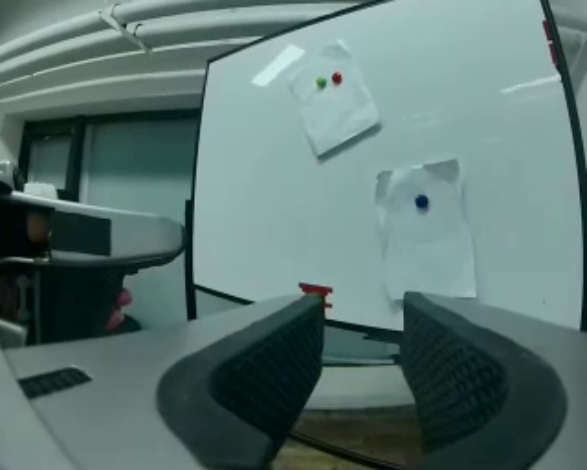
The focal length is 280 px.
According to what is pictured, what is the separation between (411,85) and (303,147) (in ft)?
1.121

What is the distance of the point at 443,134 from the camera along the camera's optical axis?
1.715 ft

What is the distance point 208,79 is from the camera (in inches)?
40.33

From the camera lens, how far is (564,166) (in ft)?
1.231

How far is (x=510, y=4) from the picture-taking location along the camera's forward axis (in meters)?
0.367

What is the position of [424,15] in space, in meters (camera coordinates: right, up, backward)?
(0.315, 0.552, -0.503)

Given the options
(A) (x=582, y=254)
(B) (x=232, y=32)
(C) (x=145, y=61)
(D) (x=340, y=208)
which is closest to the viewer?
(A) (x=582, y=254)

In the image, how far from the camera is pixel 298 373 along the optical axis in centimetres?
10.6

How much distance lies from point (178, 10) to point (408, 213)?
135.0 centimetres

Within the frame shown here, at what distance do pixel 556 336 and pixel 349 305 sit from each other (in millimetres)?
662

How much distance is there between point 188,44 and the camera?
4.665 ft

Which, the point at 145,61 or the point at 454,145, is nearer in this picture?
the point at 454,145

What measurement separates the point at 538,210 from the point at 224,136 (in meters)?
0.959

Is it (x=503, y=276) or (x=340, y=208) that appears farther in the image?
(x=340, y=208)

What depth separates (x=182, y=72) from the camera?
66.04 inches

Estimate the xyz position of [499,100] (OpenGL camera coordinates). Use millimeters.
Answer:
(437, 273, -434)

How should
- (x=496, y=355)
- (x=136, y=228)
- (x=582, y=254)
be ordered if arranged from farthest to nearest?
(x=582, y=254) > (x=136, y=228) > (x=496, y=355)

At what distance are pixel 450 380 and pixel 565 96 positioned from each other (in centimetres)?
65.1

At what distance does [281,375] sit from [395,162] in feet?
1.947

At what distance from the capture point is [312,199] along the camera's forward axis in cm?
74.4

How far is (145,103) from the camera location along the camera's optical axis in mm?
1858

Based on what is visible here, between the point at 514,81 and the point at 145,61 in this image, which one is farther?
the point at 145,61

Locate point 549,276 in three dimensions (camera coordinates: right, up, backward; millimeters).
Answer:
(494, -118, -420)
